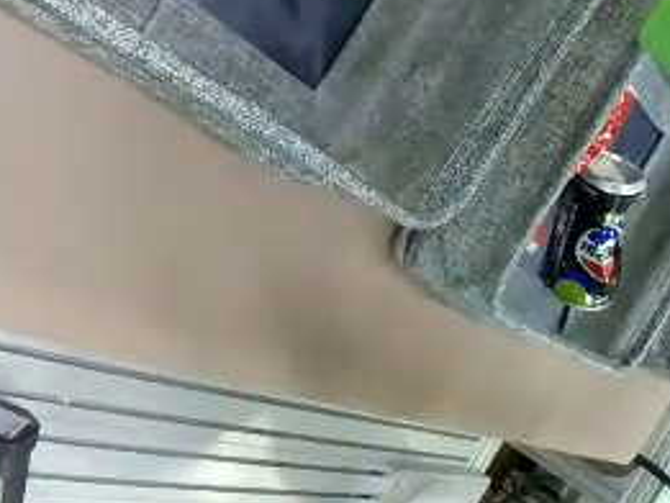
Let me know the depth of the point at (x=191, y=263).
Answer:
45.1 centimeters
From where the camera sits, does the point at (x=222, y=311) lie nearer than the point at (x=255, y=409)?
Answer:
yes
distance from camera to the point at (x=506, y=365)?
Answer:
73.9 centimeters
Could you estimate how far the point at (x=170, y=360) is from the camera?
Answer:
47.1 centimeters
How far do you reckon the point at (x=222, y=311) is from the point at (x=170, y=360)?
Answer:
3.7 centimeters
Can you tell how far the point at (x=145, y=401) is from the camera?
Answer:
67.8 centimeters
distance camera the point at (x=14, y=201)
Answer:
36.4 centimeters
